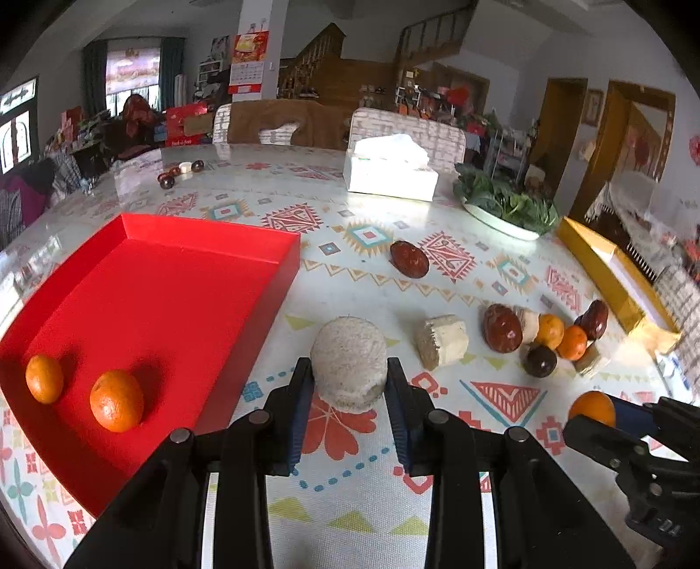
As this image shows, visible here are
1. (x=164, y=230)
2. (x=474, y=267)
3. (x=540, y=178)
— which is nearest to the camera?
(x=164, y=230)

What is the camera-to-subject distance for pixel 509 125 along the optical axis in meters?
3.23

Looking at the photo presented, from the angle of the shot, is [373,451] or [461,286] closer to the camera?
[373,451]

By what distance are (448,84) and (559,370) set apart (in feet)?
15.88

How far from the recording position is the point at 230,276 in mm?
210

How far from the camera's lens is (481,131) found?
86.10 inches

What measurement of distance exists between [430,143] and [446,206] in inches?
21.08

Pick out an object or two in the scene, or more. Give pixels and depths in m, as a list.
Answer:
- pale round sugarcane chunk [349,361]: 0.099 m
- red tray [145,307]: 0.170 m
- tissue box [390,175]: 0.368 m
- lone date [409,259]: 0.233 m

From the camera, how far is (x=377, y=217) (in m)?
0.33

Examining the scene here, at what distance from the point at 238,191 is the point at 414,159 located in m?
0.28

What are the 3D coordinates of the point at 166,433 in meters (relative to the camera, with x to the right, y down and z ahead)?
(-0.100, 0.076, 0.108)

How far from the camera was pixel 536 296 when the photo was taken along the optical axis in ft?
0.84

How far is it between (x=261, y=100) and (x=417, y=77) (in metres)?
2.38

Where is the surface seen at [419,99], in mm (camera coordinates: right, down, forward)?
(749, -2074, 2226)

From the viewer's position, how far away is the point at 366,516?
98 mm

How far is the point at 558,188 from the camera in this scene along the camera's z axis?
2.25 meters

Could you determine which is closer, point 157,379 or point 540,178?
point 157,379

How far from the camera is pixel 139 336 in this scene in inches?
5.89
